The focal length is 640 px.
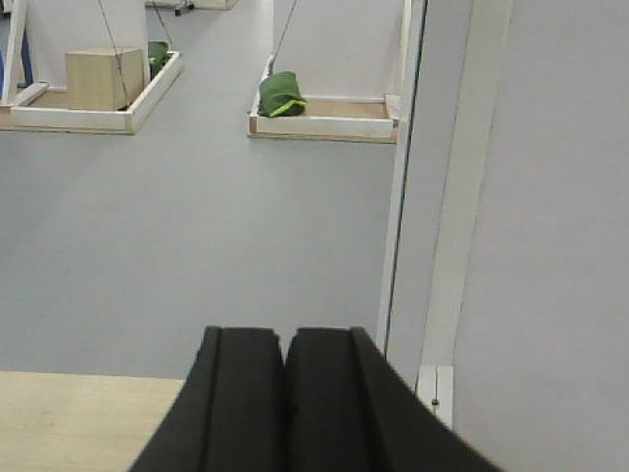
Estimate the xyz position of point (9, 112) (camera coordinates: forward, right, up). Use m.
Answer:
(2.719, -1.310, 0.534)

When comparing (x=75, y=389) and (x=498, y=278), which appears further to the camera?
(x=75, y=389)

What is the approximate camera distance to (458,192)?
522mm

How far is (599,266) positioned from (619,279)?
0.82 inches

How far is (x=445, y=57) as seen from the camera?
18.29 inches

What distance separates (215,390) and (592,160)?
481 mm

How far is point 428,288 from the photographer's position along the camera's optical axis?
1.839ft

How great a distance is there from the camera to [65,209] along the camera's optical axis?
204.8 cm

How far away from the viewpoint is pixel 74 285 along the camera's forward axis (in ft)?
5.517

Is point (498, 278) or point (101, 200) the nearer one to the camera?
point (498, 278)

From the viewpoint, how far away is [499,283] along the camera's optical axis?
1.850 feet

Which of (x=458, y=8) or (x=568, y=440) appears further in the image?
(x=568, y=440)

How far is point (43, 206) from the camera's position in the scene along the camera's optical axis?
206.0cm

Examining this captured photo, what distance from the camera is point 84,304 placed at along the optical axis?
161.7cm

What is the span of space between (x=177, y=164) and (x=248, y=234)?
1.975ft

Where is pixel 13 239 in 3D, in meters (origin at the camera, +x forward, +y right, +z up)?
(1.877, -0.885, -0.009)

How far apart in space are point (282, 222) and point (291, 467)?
1943 millimetres

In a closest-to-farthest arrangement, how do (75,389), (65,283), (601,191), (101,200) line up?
(601,191) → (75,389) → (65,283) → (101,200)

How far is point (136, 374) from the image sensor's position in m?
1.415

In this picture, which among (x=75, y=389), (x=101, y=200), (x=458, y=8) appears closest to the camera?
(x=458, y=8)

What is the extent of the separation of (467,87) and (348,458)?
1.428 ft

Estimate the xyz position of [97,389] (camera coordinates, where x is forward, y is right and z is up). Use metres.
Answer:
(1.355, -0.452, -0.321)

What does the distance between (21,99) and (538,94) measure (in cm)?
274.6
